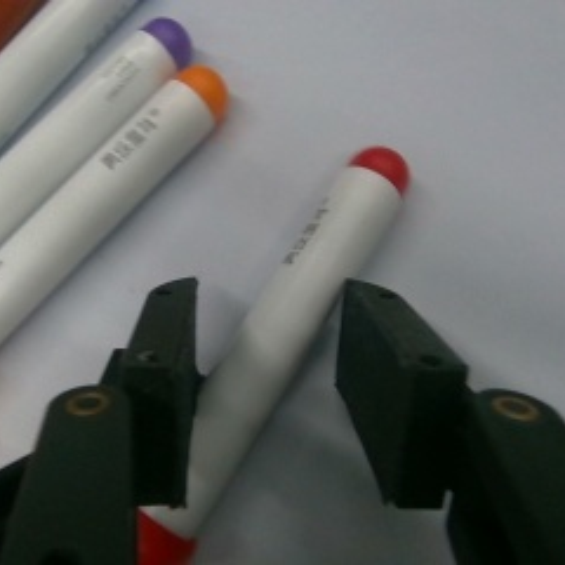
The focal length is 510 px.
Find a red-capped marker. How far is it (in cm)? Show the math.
Position in the image: (335, 246)
Edge pixels: (235, 338), (292, 372)
Span in pixels = √((292 − 235)² + (372 − 338)²) = 66 px
Physical span ≈ 1.4 cm
Depth = focal length × physical span / span in pixels = 510 × 1.4 / 66 = 10.8 cm
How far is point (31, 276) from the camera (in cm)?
11.1
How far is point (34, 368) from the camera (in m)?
0.116
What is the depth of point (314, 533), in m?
0.103
